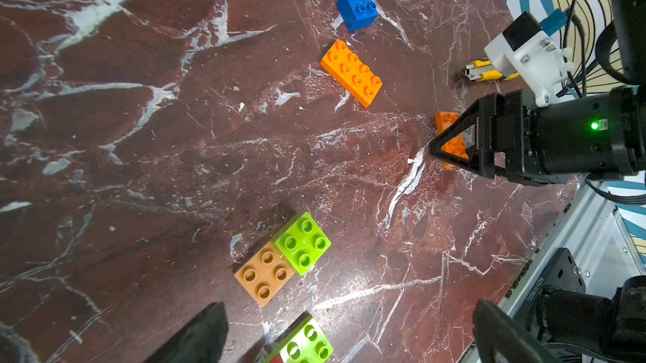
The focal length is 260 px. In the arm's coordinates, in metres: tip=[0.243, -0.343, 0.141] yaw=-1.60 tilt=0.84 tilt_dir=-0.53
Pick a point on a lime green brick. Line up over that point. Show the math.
Lime green brick: at (303, 242)
Going straight down, the gripper lands at: (276, 272)
Error right in the image ≈ 0.013 m
Error up in the image ≈ 0.022 m
Image right, in the arm's axes = (cos(yaw), sin(yaw)) = (cos(-1.60), sin(-1.60)) = (-0.029, -1.000)
Image up, in the arm's axes = (-sin(yaw), cos(yaw)) = (1.000, -0.029)
Move = error right × image right + error up × image up = 0.013 × (-0.029, -1.000) + 0.022 × (1.000, -0.029) = (0.022, -0.014) m
Goal = tip + move = (0.243, -0.343) + (0.022, -0.014) = (0.265, -0.357) m
Distance to move = √(0.022² + (-0.014)²) = 0.026 m
Lined up before the move (within 0.02 m)? 0.026 ≥ 0.02, so no
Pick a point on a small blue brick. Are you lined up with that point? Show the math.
Small blue brick: at (356, 6)
Going straight down, the gripper lands at: (276, 272)
Error right in the image ≈ 0.062 m
Error up in the image ≈ 0.245 m
Image right, in the arm's axes = (cos(yaw), sin(yaw)) = (cos(-1.60), sin(-1.60)) = (-0.029, -1.000)
Image up, in the arm's axes = (-sin(yaw), cos(yaw)) = (1.000, -0.029)
Move = error right × image right + error up × image up = 0.062 × (-0.029, -1.000) + 0.245 × (1.000, -0.029) = (0.243, -0.069) m
Goal = tip + move = (0.243, -0.343) + (0.243, -0.069) = (0.486, -0.412) m
Distance to move = √(0.243² + (-0.069)²) = 0.253 m
Lined up (within 0.02 m)? 0.253 ≥ 0.02, so no
